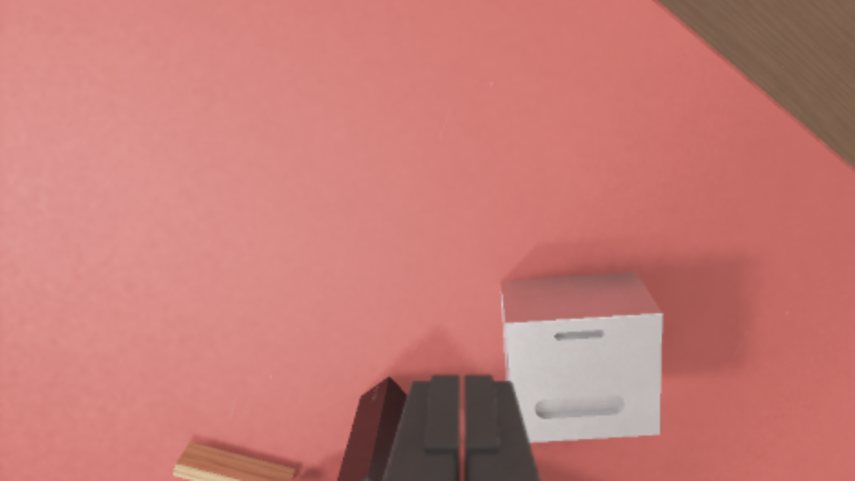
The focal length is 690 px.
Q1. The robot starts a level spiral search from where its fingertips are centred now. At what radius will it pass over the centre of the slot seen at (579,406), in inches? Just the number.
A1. 5

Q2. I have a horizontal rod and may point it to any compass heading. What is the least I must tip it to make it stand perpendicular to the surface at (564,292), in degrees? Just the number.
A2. 0

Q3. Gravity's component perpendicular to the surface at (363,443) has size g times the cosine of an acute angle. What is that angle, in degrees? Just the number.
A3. 90

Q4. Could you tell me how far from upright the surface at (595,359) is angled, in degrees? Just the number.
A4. 90

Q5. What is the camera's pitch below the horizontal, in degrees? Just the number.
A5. 71

